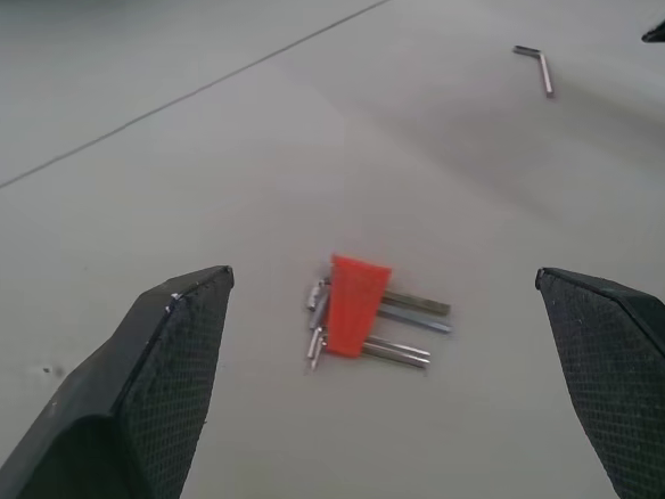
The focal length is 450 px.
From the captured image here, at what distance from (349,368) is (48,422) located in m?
0.145

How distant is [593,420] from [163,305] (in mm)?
77

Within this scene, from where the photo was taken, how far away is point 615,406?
0.073 metres

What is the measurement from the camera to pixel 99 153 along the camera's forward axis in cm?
25.9

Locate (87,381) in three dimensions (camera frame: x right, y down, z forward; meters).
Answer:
(-0.032, 0.017, 0.060)

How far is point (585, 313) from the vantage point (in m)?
0.083

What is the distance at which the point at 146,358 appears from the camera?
6.3cm

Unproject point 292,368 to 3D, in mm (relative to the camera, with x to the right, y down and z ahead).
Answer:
(-17, 50, 189)

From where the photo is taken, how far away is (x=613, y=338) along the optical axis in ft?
0.242

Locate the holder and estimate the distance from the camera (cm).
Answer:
(354, 305), 20.6 cm

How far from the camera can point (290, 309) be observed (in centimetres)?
20.7

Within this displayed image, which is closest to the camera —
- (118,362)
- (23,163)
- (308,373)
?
(118,362)

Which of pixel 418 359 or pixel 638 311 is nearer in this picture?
pixel 638 311

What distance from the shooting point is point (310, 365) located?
0.626 ft

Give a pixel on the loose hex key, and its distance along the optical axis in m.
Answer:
(548,79), 0.352 m

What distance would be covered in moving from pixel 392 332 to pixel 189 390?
0.140 metres

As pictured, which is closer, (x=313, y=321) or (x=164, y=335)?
(x=164, y=335)

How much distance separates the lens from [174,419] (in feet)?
0.230

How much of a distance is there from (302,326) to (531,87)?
0.274m
